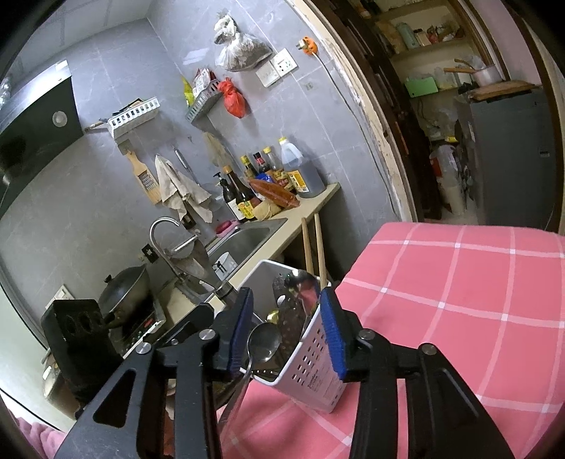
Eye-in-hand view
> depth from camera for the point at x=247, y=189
Approx. 0.913m
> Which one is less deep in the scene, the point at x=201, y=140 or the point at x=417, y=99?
The point at x=201, y=140
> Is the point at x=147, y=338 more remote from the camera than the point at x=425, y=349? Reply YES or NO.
YES
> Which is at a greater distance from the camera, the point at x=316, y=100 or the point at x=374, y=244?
The point at x=316, y=100
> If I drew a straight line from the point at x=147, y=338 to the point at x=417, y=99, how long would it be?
Approx. 2.133m
